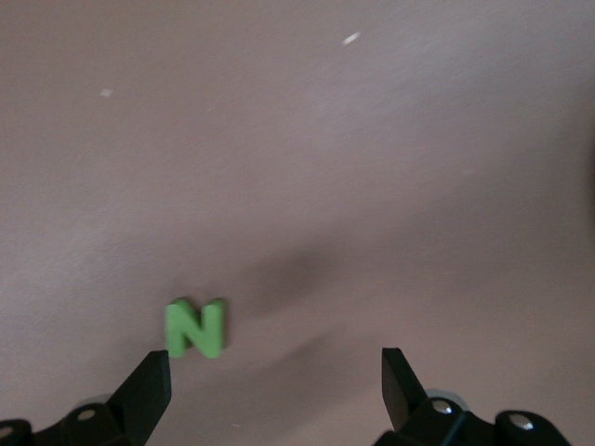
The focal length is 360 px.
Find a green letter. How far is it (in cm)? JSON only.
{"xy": [203, 330], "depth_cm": 20.3}
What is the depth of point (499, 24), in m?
0.193
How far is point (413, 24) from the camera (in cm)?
19.2
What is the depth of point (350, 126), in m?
0.197
